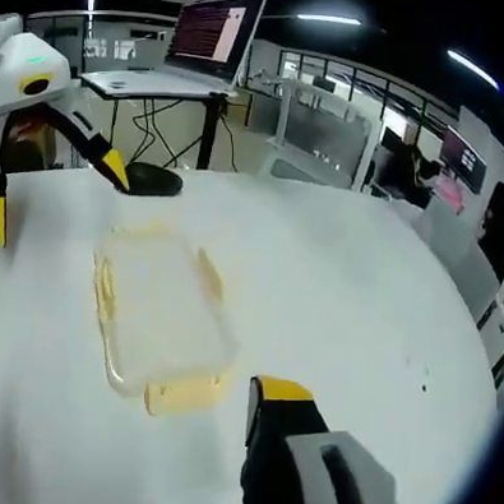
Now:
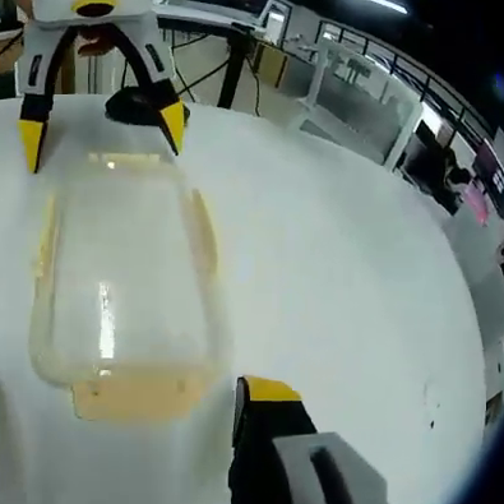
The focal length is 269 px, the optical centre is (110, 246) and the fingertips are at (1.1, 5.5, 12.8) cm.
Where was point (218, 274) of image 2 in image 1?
[224, 301]
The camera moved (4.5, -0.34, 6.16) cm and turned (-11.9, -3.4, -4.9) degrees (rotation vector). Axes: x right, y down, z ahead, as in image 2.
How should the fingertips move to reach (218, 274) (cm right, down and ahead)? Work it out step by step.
In image 1: (224, 301)
Lens distortion: too large to triangulate
Depth ≈ 17.4 cm
Right of the camera ≈ 7.5 cm
Down from the camera ≈ 2.0 cm
Offset = (right, down, depth) − fingertips = (7.5, 2.0, 17.4) − (1.1, 5.5, 12.8) = (6.4, -3.5, 4.6) cm
If I closed now, would that point be between the fingertips? no
